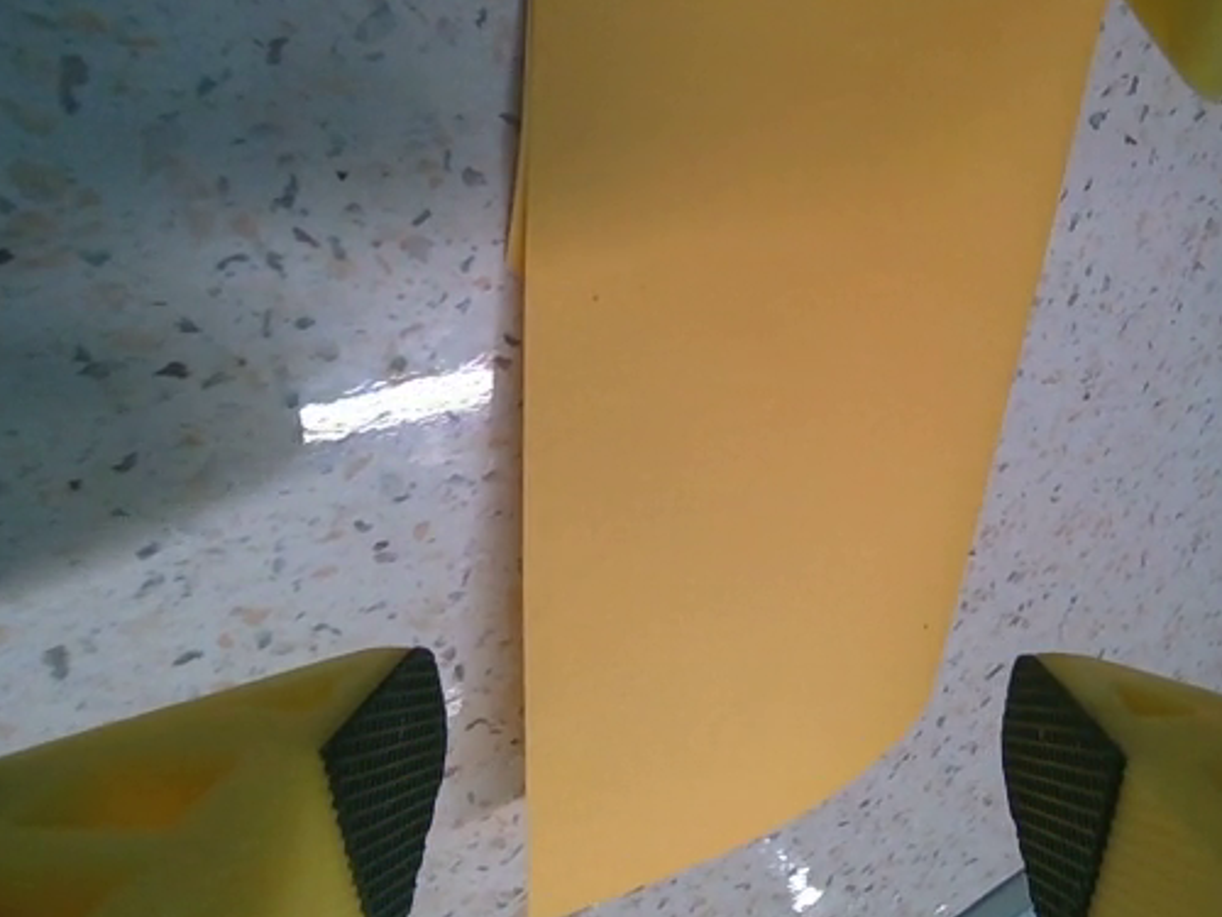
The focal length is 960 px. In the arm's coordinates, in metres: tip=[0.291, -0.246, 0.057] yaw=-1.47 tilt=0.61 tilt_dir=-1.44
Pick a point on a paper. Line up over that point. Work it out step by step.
Paper: pixel (815, 8)
Where the gripper would land: (525, 481)
Offset right in the image: about 0.045 m
Offset up in the image: about 0.058 m
Image right, in the arm's axes = (cos(yaw), sin(yaw)) = (cos(-1.47), sin(-1.47)) = (0.101, -0.995)
Image up, in the arm's axes = (-sin(yaw), cos(yaw)) = (0.995, 0.101)
Move = offset right * image right + offset up * image up = 0.045 * (0.101, -0.995) + 0.058 * (0.995, 0.101) = (0.062, -0.039) m
Target = tip + move = (0.291, -0.246) + (0.062, -0.039) = (0.353, -0.285) m
Length of the move = sqrt(0.062^2 + (-0.039)^2) = 0.073 m
Lined up to begin with (within 0.02 m)? 0.073 >= 0.02, so no
